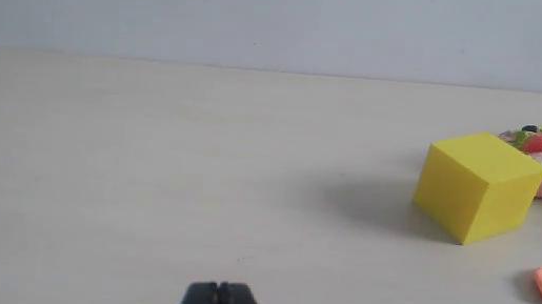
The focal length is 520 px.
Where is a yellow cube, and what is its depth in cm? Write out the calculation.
Pixel: (478, 185)
Opposite edges: (427, 157), (524, 218)
Size in the image = √((524 − 427)² + (218 − 157)²) = 115 px
Real size ≈ 9.0 cm
Depth = focal length × real size ÷ size in the image = 520 × 9.0 ÷ 115 = 40.7 cm
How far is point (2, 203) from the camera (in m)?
0.415
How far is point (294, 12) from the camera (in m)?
0.617
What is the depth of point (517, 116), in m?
0.587
